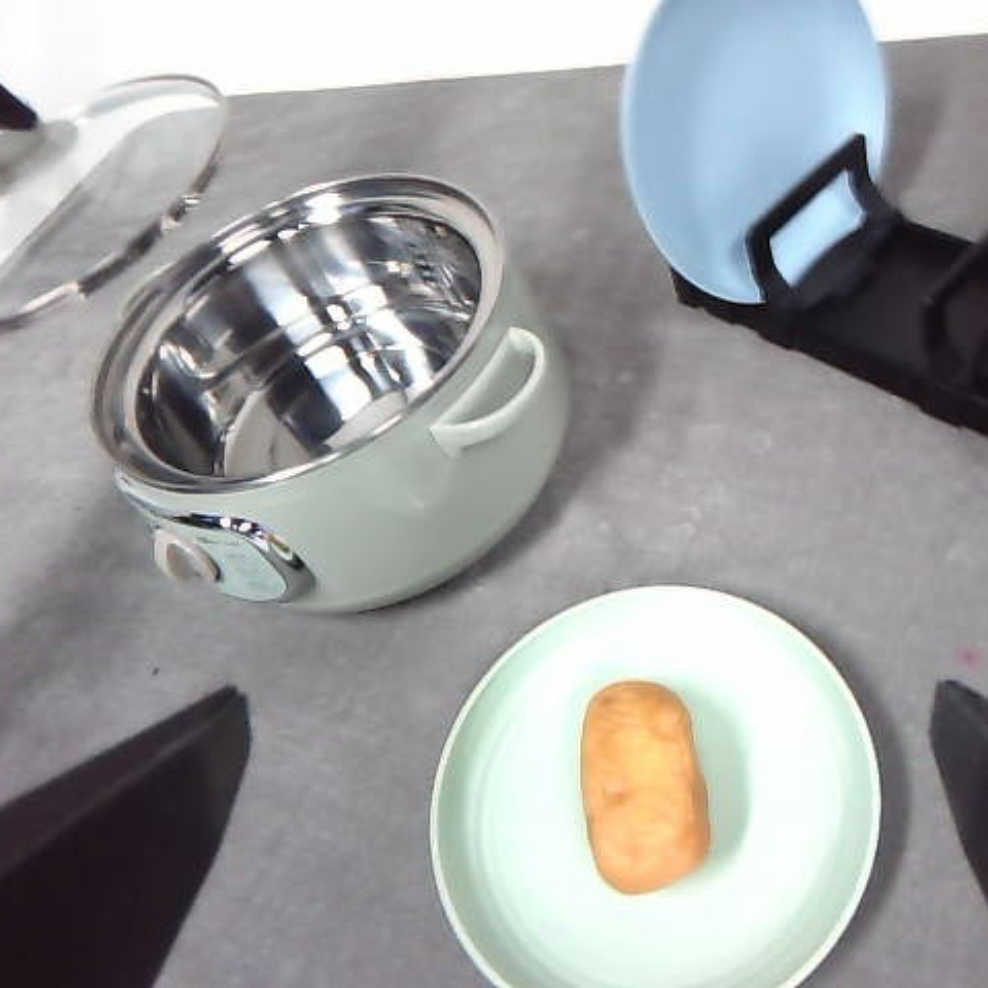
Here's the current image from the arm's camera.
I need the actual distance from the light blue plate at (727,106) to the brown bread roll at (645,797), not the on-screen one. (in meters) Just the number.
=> 0.400
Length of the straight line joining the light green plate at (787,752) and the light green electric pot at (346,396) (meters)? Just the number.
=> 0.355
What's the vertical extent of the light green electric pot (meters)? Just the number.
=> 0.140
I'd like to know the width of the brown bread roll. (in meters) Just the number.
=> 0.050
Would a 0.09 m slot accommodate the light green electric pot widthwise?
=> no
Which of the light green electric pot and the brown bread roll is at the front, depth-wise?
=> brown bread roll
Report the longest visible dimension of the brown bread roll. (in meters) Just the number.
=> 0.085
